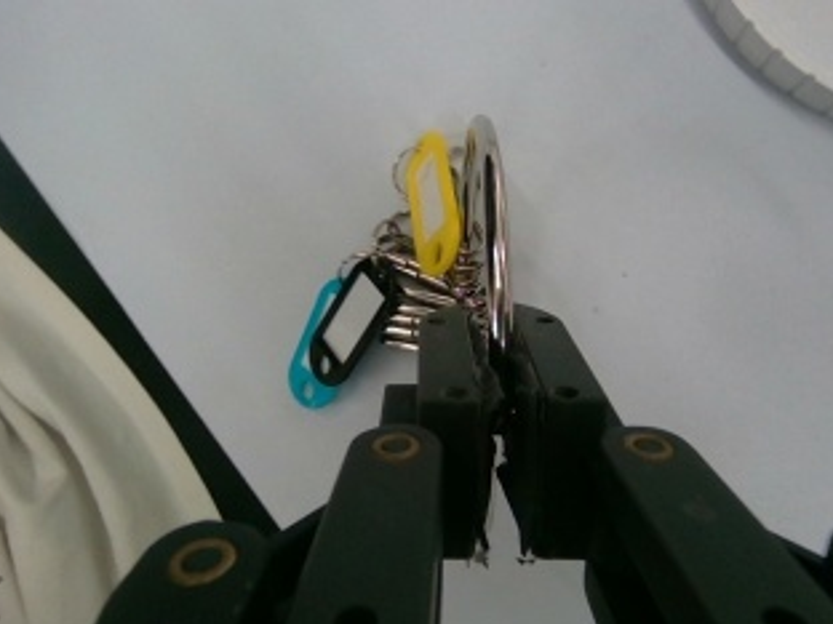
How far is the blue key tag near (313, 393) from me, looking through this camera? A rough figure will do.
Answer:
Roughly 21 cm.
Length of the yellow tag near (436, 214) (longest side)? A rough figure will do.
Answer:
Roughly 4 cm.
please estimate depth for the yellow tag near (436, 214)
A rough figure will do.
Answer:
Roughly 17 cm.
